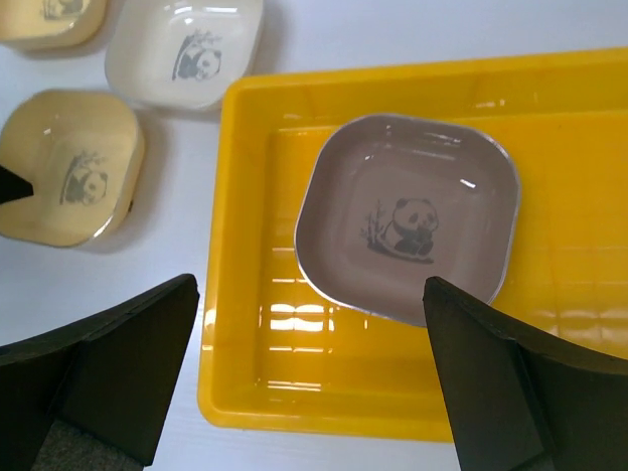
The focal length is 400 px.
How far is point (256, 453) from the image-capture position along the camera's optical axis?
0.971 feet

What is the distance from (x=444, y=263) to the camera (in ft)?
0.94

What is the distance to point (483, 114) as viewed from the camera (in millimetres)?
309

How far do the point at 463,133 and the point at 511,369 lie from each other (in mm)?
229

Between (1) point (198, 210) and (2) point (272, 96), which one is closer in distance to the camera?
(2) point (272, 96)

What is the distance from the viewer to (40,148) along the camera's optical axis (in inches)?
15.38

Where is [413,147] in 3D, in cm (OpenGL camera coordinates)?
(7.6, 6.7, -30.0)

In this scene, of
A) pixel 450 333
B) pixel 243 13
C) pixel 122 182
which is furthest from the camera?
pixel 243 13

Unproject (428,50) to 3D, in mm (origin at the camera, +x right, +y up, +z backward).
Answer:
(100, 161, -339)

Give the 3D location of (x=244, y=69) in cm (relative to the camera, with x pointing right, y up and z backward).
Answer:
(-5.9, 14.0, -33.5)

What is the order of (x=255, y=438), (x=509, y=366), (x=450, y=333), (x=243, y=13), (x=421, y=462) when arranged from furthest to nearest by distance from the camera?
(x=243, y=13) > (x=255, y=438) > (x=421, y=462) > (x=450, y=333) > (x=509, y=366)

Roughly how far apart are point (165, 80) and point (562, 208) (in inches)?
14.51

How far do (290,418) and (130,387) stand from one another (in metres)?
0.16

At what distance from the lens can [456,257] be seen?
0.29 meters

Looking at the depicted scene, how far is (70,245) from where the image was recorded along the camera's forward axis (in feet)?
1.12

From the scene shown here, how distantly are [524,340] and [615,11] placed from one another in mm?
370

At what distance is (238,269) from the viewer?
289mm

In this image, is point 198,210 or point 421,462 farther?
point 198,210

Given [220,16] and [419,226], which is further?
[220,16]

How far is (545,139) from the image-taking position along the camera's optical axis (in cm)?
30.2

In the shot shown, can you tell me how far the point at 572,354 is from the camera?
7.4cm

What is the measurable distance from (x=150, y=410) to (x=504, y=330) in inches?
3.83

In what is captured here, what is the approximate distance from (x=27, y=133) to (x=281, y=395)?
0.34 meters
